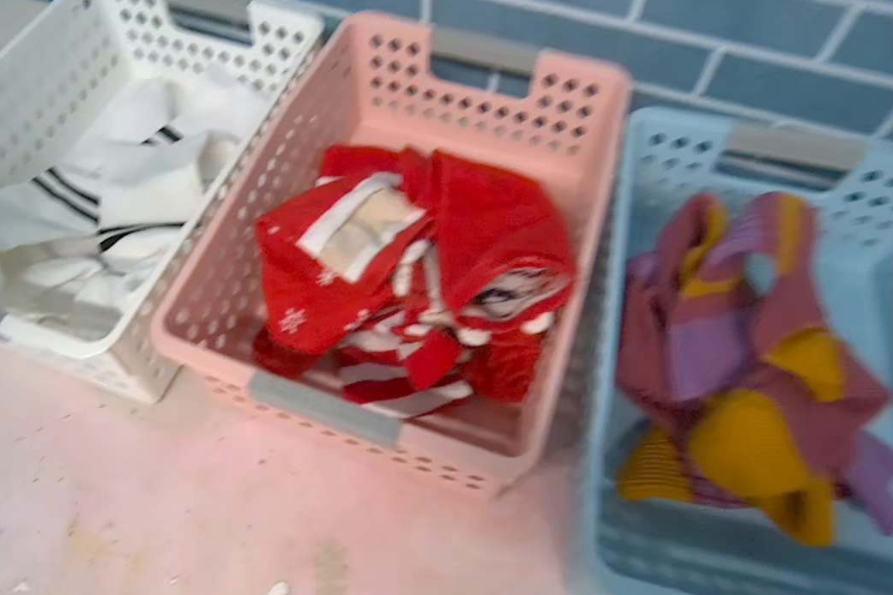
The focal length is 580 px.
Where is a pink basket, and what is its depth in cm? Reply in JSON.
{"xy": [366, 98], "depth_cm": 47.6}
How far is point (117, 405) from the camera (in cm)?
38.3
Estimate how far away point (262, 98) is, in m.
0.480
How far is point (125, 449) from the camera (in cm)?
36.8
